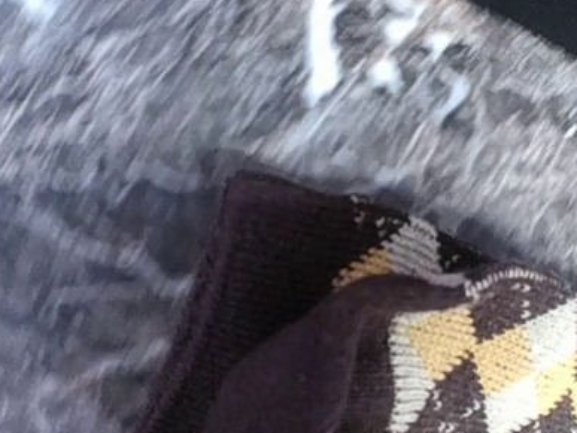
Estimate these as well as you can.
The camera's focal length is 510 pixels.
(1) Work out how far the spot at pixel (298, 282) is from the camera's viewpoint.
Solution: 0.092 m
(2) Say the depth of the spot at pixel (383, 311).
Solution: 0.084 m
(3) Give the depth of the spot at pixel (492, 39) relative to the camera.
Solution: 0.108 m
(4) depth of the spot at pixel (96, 335)
Solution: 0.089 m
